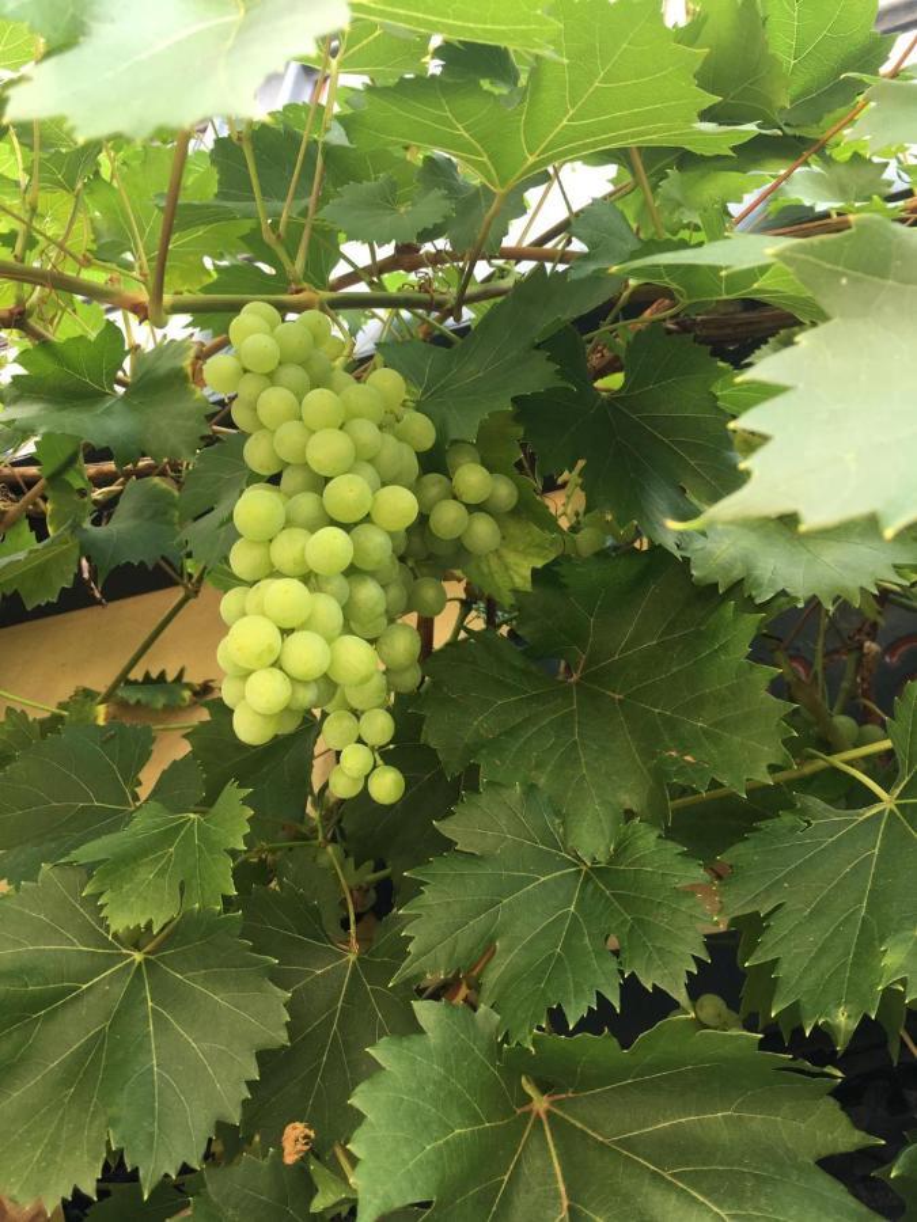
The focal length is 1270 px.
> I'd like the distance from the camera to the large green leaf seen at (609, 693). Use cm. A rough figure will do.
55 cm.
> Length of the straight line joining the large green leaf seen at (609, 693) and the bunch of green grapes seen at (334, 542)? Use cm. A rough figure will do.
14 cm.
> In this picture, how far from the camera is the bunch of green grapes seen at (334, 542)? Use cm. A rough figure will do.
49 cm.
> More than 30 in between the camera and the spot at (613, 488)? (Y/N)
N.
